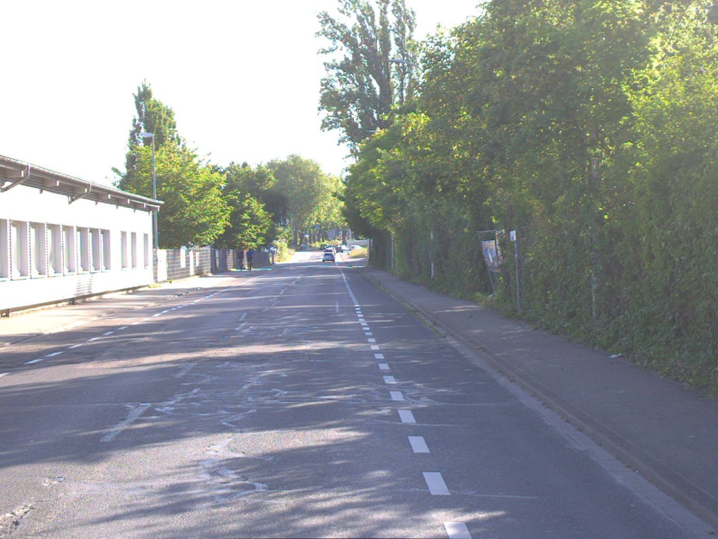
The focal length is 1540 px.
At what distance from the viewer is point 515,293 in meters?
36.8

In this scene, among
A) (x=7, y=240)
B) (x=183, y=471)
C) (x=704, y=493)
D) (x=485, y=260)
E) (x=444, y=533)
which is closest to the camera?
(x=444, y=533)

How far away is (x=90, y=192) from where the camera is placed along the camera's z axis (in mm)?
47521

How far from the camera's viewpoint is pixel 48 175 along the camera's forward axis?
41128 millimetres

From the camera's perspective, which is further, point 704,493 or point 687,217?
point 687,217

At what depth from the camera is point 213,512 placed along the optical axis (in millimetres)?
8771

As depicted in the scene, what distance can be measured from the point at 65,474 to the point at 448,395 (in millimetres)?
6283

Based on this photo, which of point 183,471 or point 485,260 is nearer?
point 183,471

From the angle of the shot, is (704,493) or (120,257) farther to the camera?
(120,257)

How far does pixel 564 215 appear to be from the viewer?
28182 mm

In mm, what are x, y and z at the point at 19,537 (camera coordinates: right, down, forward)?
(-1831, 1435, 8267)

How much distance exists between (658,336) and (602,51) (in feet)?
14.4

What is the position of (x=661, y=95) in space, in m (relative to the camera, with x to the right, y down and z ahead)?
(3.45, -1.96, 17.59)

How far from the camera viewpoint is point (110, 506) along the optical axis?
29.9ft

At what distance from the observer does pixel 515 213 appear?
119ft

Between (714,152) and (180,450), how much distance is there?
289 inches

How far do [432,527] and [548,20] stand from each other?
14.4 metres

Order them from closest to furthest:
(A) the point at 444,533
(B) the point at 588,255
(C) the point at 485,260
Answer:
(A) the point at 444,533, (B) the point at 588,255, (C) the point at 485,260

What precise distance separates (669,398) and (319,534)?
738 cm

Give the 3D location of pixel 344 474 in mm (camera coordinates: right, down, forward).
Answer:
(-96, 1352, 10191)

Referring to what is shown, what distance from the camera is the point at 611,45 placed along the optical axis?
21.3 metres

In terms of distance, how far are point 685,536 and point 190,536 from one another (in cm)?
267

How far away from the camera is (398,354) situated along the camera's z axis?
21.3m
